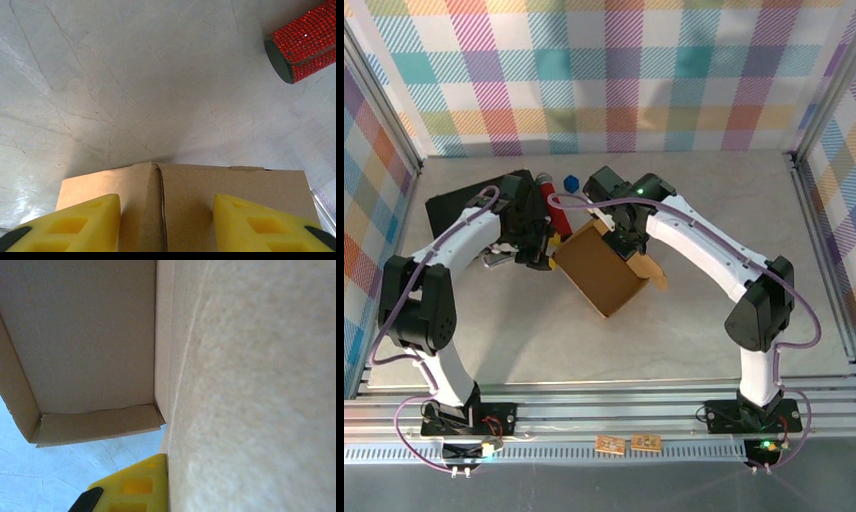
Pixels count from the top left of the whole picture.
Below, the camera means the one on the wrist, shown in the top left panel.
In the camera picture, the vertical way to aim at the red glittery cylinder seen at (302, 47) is up.
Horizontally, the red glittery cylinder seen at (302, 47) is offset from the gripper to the right.
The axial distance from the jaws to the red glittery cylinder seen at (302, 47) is 6.7 cm.
